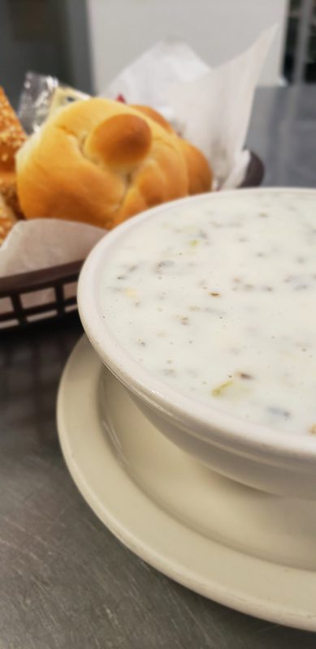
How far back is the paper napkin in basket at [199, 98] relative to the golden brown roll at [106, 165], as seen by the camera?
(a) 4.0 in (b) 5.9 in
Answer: a
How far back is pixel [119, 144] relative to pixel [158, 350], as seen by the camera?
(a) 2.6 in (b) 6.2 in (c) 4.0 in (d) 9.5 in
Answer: c
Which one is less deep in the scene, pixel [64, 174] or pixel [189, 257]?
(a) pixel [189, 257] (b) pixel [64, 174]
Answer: a
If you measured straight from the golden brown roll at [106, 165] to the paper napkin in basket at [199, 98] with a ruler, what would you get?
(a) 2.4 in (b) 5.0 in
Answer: b
